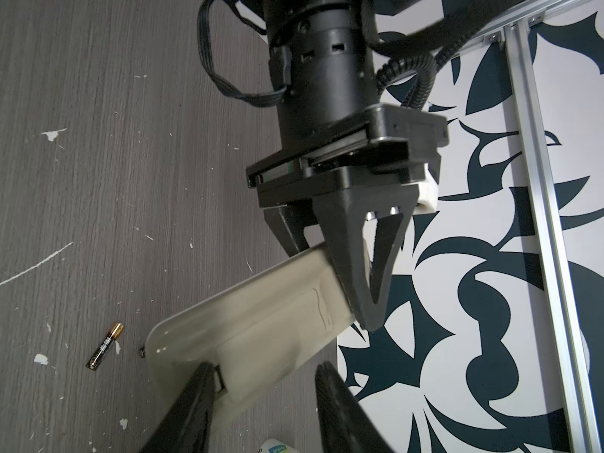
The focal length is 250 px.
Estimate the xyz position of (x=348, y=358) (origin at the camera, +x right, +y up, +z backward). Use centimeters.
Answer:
(11.7, -32.2, -68.0)

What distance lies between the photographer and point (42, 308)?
19.3 cm

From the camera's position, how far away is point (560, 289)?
0.494 meters

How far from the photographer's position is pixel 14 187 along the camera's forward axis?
18.5cm

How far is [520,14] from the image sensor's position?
578mm

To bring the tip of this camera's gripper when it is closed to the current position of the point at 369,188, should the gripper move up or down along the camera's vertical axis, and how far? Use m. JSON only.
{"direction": "up", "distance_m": 0.068}

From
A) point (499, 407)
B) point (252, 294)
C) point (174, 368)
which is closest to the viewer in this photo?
point (174, 368)

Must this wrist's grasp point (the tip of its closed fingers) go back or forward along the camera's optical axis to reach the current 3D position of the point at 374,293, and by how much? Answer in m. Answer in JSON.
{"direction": "forward", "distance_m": 0.060}

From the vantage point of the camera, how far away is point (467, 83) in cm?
64.1

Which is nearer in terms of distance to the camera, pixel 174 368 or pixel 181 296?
pixel 174 368

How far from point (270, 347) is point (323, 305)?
0.036 meters

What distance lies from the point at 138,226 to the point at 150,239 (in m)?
0.020

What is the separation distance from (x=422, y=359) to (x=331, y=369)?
0.621 m

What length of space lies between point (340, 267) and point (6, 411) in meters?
0.283

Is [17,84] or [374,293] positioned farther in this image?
[17,84]

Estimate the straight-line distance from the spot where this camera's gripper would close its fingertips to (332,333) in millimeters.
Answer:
53

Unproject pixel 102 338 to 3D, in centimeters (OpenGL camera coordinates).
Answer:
(-20.2, -10.6, -22.9)

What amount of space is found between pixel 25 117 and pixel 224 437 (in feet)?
1.399

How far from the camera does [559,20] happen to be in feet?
1.866

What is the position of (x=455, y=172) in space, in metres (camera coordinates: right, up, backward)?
(0.338, 0.113, -0.628)

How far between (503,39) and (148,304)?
32.07 inches

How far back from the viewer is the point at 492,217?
58.3cm

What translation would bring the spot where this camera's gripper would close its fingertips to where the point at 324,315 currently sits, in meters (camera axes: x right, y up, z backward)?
(0.025, 0.009, -0.039)

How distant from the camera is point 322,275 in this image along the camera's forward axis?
0.134 metres

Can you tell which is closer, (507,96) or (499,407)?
(499,407)

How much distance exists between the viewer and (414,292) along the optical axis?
632 mm

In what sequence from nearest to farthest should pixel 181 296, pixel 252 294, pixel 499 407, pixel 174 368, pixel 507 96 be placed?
pixel 174 368 → pixel 252 294 → pixel 181 296 → pixel 499 407 → pixel 507 96
